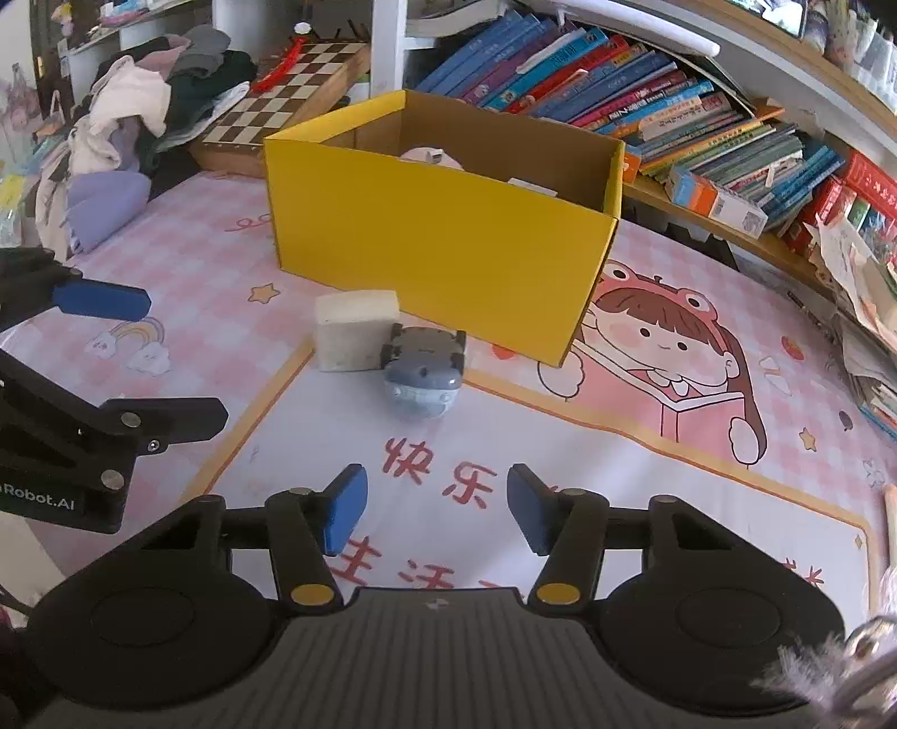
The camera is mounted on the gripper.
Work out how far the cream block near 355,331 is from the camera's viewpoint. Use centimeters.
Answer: 24.4 cm
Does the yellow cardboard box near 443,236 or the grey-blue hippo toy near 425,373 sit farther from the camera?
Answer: the yellow cardboard box
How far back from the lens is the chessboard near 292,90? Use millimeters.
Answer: 452 mm
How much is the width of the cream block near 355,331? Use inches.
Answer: 1.8 in
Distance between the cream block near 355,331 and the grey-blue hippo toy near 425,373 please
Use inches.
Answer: 2.4 in
